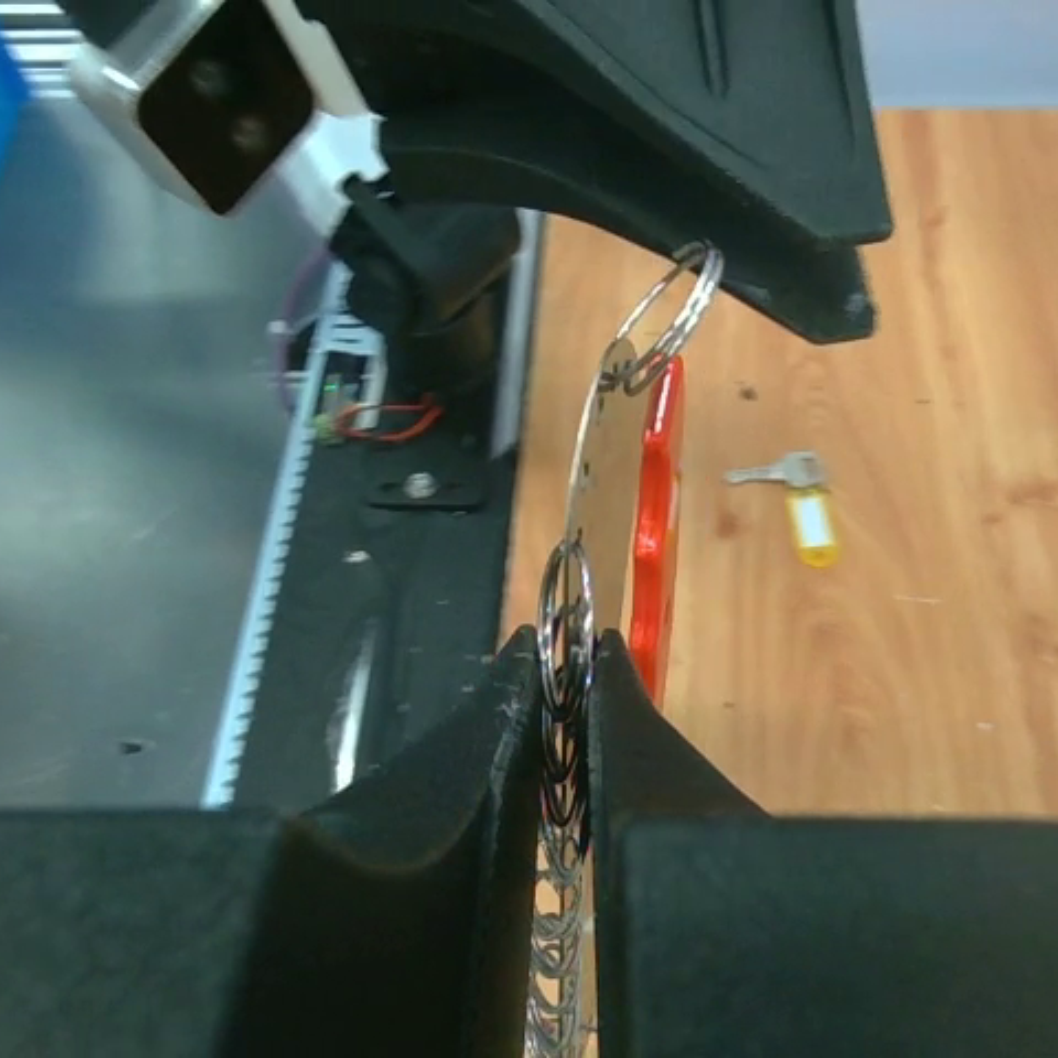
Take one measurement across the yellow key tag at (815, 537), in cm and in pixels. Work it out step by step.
True span ≈ 4.3 cm
Endpoints: (806, 490), (821, 566)
Span in the image = sqrt((821 - 806)^2 + (566 - 490)^2) = 77 px
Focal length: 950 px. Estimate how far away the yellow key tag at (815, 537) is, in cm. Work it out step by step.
Distance = focal length * true span / span in the image = 950 * 4.3 / 77 = 53.1 cm
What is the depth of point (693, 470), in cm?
53.0
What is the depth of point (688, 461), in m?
0.534
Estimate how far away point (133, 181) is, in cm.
66.1
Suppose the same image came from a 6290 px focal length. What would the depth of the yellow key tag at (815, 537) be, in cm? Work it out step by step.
Distance = focal length * true span / span in the image = 6290 * 4.3 / 77 = 351.3 cm
